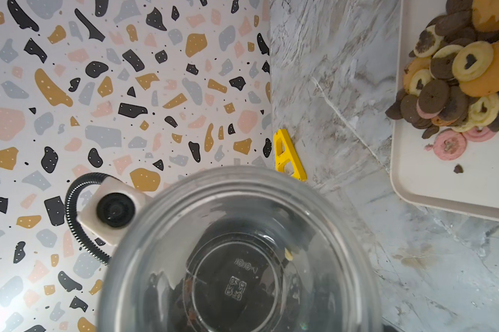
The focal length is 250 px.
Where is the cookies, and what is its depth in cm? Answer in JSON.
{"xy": [475, 70], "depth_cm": 22.5}
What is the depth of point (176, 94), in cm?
60.2
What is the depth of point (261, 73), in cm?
68.1
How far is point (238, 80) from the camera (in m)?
0.658
